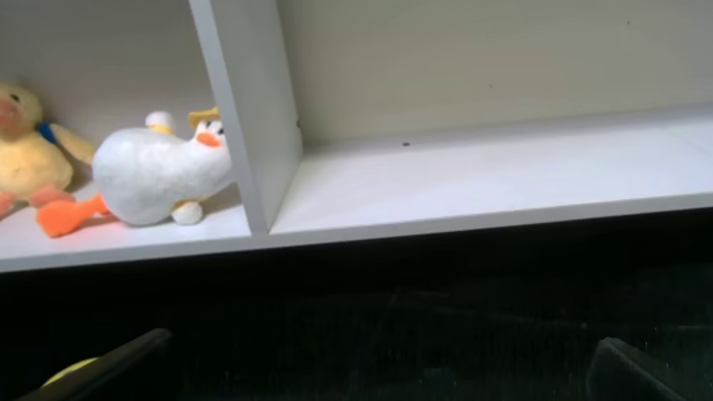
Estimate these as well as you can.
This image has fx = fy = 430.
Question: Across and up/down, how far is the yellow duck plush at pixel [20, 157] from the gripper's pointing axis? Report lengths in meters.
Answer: You'd move 0.329 m to the left and 0.066 m down.

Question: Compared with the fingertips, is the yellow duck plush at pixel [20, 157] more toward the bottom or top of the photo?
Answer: The yellow duck plush at pixel [20, 157] is closer to the top edge than the fingertips.

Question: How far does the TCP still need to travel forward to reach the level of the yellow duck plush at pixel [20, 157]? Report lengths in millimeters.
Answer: Looks like 276 mm.

